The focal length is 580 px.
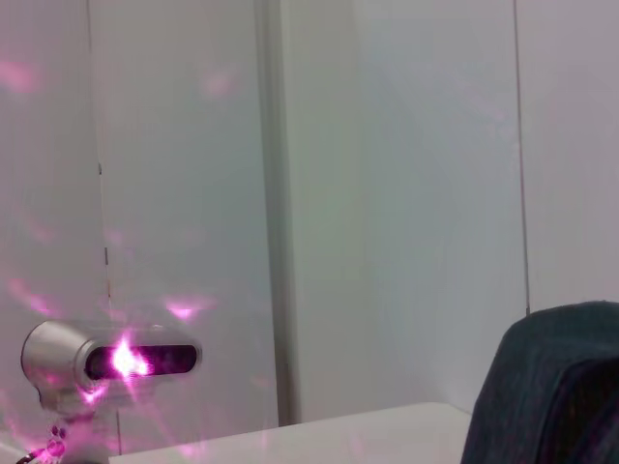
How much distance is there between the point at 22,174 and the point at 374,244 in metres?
0.794

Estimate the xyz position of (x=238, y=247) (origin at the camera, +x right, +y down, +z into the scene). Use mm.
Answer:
(-167, 30, 1266)

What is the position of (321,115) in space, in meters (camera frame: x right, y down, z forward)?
(0.010, -0.207, 1.023)

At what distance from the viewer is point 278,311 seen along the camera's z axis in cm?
126.2

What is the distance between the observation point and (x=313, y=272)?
1.111m

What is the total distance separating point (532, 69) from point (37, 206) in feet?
3.426

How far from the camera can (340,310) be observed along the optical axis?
1.012m

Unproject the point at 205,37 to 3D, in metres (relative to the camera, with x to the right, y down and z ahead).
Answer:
(-0.236, -0.422, 1.262)

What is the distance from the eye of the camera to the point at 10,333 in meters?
1.239

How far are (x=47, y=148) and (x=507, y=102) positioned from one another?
3.255 feet

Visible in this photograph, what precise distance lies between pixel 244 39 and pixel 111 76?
29.1 cm

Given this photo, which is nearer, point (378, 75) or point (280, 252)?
point (378, 75)

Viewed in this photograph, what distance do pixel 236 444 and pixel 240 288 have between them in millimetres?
587

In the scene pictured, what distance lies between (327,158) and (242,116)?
0.335m

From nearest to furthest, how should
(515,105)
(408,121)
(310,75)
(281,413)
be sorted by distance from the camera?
(515,105), (408,121), (310,75), (281,413)

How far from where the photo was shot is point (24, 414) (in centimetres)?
124.6

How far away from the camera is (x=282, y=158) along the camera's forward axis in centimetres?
123.0

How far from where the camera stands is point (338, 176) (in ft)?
3.213

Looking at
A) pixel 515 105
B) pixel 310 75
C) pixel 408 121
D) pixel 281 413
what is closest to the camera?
pixel 515 105

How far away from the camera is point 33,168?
1.233 meters

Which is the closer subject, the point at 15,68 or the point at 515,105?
the point at 515,105

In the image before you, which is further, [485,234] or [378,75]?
[378,75]

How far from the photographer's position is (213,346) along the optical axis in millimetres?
1252
